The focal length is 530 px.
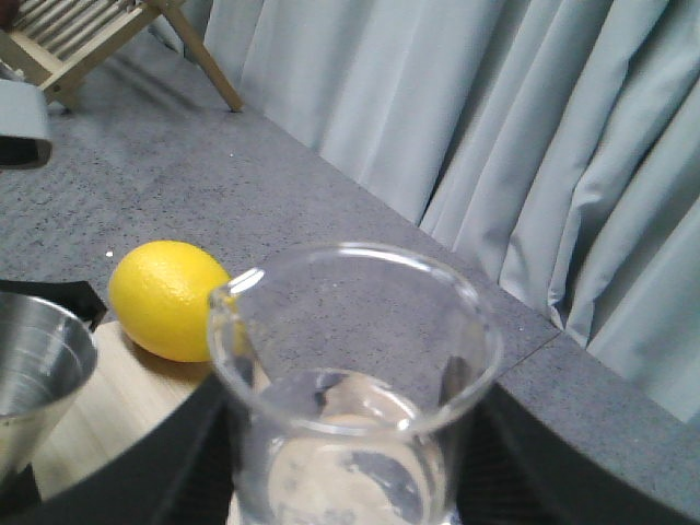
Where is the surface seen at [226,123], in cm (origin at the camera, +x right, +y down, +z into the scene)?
(-17.3, -17.5, 73.3)

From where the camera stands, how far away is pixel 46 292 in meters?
0.222

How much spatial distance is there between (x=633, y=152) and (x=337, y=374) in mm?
434

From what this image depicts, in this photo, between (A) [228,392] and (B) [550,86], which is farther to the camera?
(B) [550,86]

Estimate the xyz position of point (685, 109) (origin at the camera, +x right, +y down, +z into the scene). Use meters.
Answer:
(0.272, -0.116, 0.444)

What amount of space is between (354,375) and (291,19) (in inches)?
27.15

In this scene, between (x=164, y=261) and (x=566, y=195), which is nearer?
(x=164, y=261)

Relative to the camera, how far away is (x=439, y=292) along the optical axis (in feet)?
0.373

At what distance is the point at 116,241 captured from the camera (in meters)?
0.440

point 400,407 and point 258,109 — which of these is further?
point 258,109

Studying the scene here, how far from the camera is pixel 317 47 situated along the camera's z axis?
0.711m

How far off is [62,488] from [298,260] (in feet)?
0.685

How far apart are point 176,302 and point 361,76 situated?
0.495 metres

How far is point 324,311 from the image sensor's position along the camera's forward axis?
122 millimetres

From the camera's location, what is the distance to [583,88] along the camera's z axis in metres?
0.492

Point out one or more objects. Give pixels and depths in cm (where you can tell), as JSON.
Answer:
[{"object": "grey counter", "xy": [219, 174], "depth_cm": 59.9}, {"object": "lemon", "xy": [170, 298], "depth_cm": 29.5}, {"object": "clear glass beaker", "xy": [350, 384]}]

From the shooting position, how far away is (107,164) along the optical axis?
537mm

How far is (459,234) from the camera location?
2.028 feet
